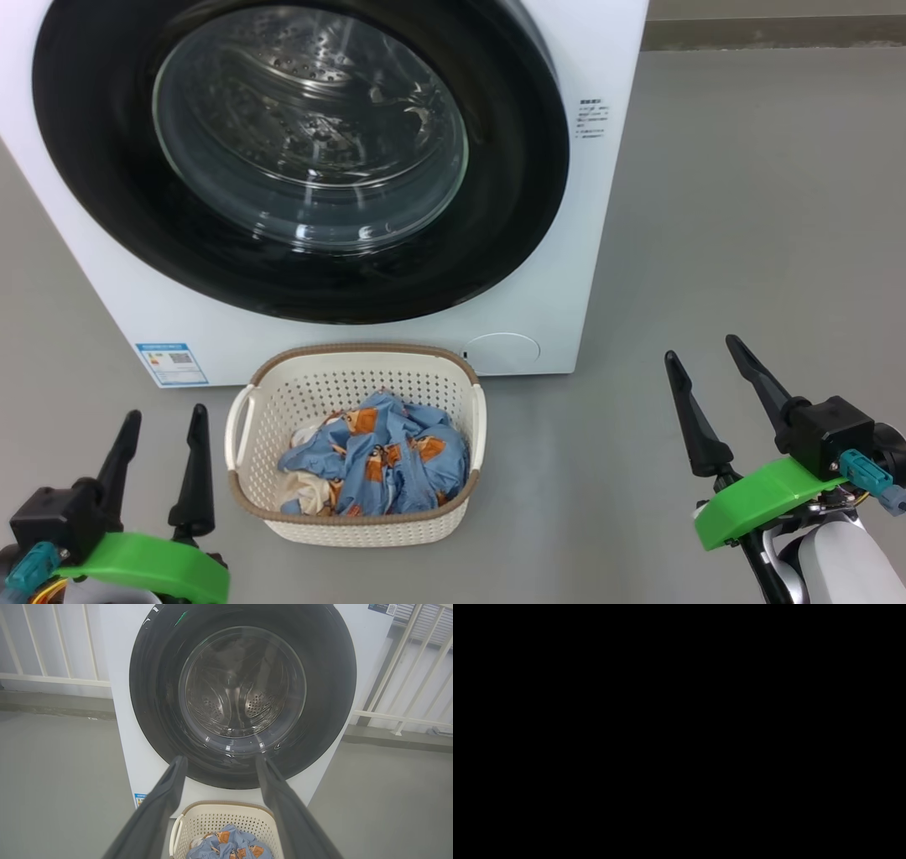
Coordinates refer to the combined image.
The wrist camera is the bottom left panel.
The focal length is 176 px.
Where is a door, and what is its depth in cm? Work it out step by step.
Location: (326, 692)
Endpoints: (130, 696), (353, 696)
Apparent span = 353 − 130 = 223 px
Physical span ≈ 46.4 cm
Depth = focal length × physical span ÷ apparent span = 176 × 46.4 ÷ 223 = 36.6 cm
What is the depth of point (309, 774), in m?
0.526
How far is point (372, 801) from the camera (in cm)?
79.1
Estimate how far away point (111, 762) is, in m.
0.836
